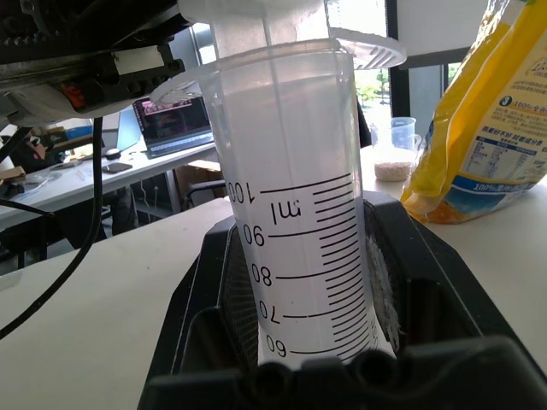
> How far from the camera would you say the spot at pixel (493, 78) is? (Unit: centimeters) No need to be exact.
Somewhere near 29 centimeters.
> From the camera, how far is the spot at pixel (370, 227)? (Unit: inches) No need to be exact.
The spot at pixel (370, 227) sits about 3 inches away.
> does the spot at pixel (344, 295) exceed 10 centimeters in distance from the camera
No.
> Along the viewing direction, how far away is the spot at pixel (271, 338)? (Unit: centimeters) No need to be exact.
Around 9 centimeters.
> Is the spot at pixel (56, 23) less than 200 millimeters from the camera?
Yes.
